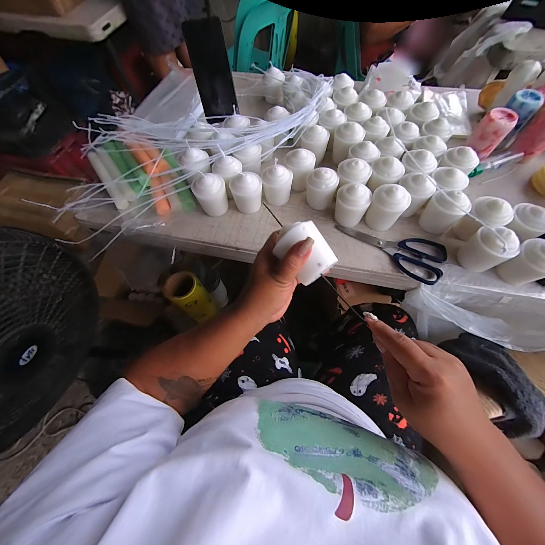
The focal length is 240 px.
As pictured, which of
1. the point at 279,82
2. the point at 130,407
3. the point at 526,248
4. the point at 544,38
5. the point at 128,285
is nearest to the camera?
the point at 130,407

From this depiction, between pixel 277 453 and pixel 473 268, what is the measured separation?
0.395m

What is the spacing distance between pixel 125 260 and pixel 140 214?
27.81 inches

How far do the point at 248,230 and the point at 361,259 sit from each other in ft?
0.687

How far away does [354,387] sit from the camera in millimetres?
436

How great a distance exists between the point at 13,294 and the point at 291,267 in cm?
48.4

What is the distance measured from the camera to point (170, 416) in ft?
0.845

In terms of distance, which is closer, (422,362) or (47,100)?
(422,362)

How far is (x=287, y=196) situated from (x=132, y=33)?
1.290m

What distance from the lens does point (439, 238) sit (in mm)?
429

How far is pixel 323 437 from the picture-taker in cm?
22.0

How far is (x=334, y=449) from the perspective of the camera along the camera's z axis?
0.211m

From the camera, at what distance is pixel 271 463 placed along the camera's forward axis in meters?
0.184

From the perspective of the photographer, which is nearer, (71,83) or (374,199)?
(374,199)

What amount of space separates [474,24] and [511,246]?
103.9 centimetres

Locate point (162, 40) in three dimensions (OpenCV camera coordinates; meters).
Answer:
(-0.477, -1.008, 1.034)

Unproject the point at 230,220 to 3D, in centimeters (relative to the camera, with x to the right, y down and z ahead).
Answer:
(-8.1, -10.0, 46.1)

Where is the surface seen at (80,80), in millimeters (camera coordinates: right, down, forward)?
(-960, -960, 1191)

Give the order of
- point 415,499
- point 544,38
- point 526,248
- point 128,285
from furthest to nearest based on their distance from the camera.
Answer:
point 128,285 > point 544,38 > point 526,248 > point 415,499

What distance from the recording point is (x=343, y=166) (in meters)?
0.424

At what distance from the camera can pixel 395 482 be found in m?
0.194

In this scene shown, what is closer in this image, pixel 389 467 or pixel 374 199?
pixel 389 467

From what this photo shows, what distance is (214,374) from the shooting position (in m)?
0.298
